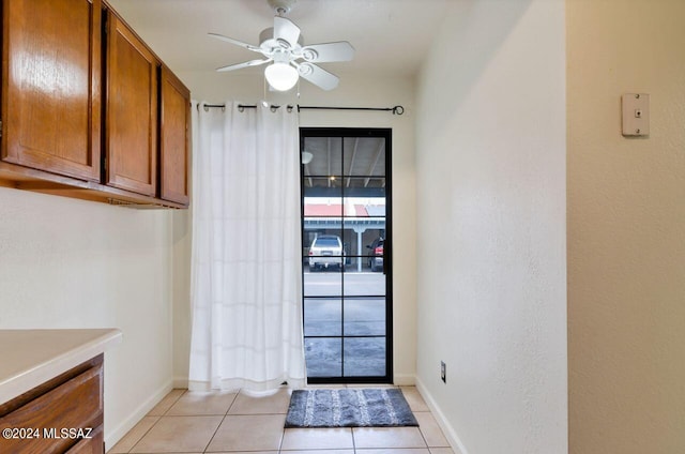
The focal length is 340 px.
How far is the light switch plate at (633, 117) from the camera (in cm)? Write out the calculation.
Edges: (635, 93), (635, 137)
Physical size ≈ 13.8 cm
Size in pixels = 137 - 93 = 44 px
Depth = focal length × physical size / size in pixels = 340 × 13.8 / 44 = 106.6 cm
